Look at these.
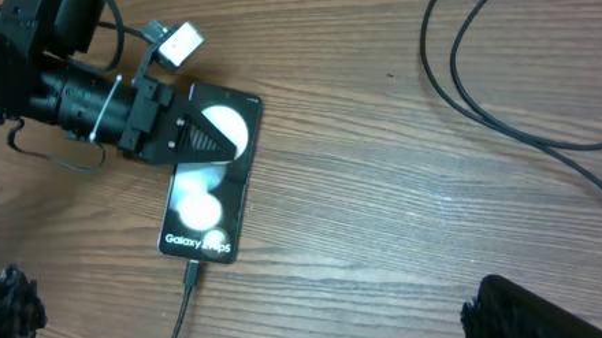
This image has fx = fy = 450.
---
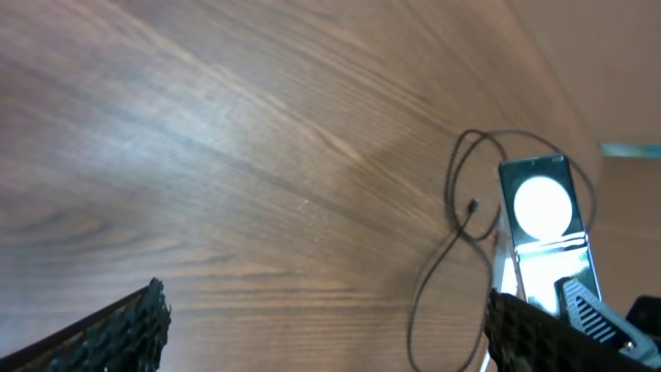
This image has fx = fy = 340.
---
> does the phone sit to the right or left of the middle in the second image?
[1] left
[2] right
[2]
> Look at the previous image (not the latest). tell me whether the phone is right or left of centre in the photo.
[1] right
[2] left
[2]
